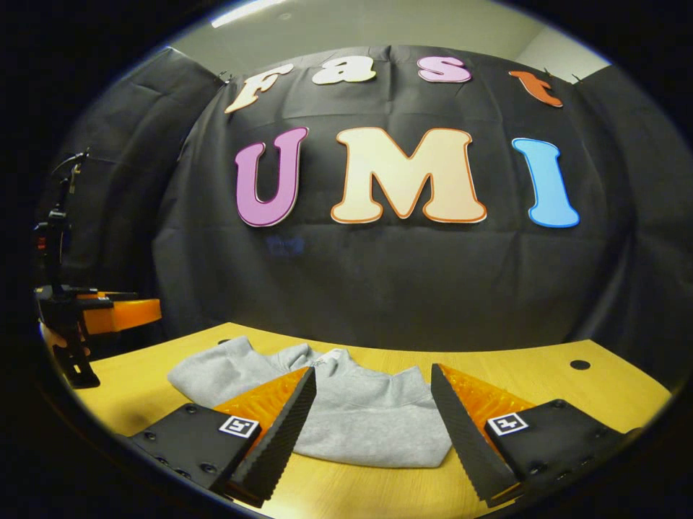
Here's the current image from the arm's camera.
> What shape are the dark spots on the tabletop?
They look round, like ovals from this angle.
> How far off is the surface at (415, 138) from whoever took this picture, in mm? Just the number.
502
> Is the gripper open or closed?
It's open
> Say which is nearer to the lens: the sweatshirt at (353, 421) or the surface at (291, 421).
surface at (291, 421)
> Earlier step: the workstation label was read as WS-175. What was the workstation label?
WS-175
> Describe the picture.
A fisheye view shows an open gripper with orange and black fingers in front of a grey garment on a yellow wooden table, with another gripper device at the left and colourful letters spelling "Fast UMI" on a black curtain behind.
